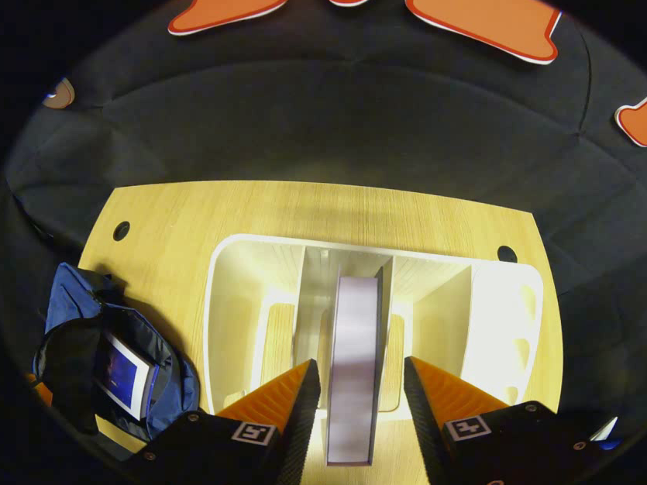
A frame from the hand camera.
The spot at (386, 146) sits 33.4 centimetres from the camera.
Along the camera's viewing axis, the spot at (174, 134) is 31.1 centimetres out.
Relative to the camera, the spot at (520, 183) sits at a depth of 35.2 centimetres.
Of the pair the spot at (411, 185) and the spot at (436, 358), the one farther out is the spot at (411, 185).
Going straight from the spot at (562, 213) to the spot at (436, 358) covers 54.1 centimetres.
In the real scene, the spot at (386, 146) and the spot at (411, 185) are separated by 14.2 centimetres, point to point.
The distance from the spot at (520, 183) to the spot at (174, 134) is 61.3 centimetres.
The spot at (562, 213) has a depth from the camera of 40.0 centimetres.
